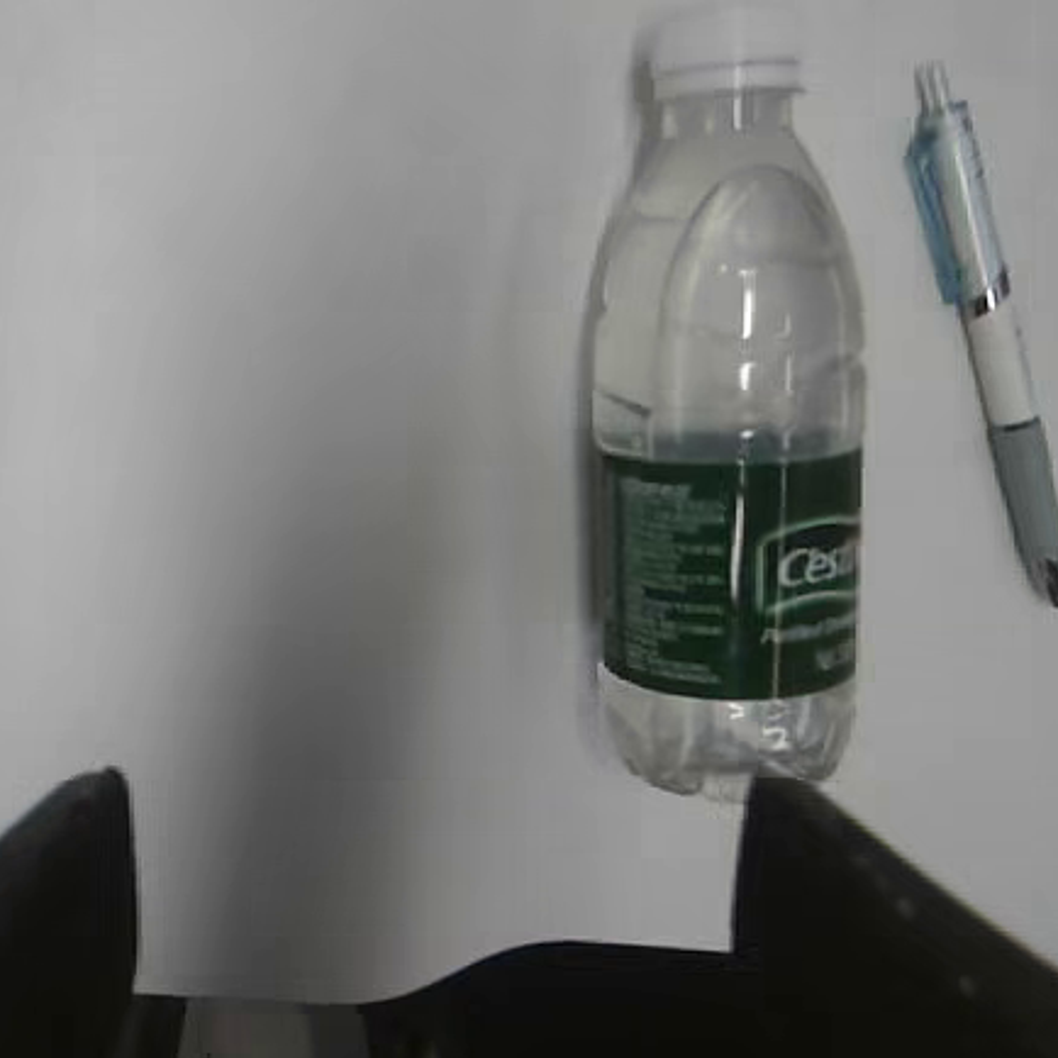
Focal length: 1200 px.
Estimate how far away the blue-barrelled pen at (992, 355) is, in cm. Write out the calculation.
Actual size ≈ 14.5 cm
Edges: (920, 66), (1055, 605)
Size in the image = √((1055 - 920)² + (605 - 66)²) = 556 px
Distance = focal length × actual size / size in the image = 1200 × 14.5 / 556 = 31.3 cm
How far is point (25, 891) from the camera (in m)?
0.093
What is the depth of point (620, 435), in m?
0.272
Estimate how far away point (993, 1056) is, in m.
0.073
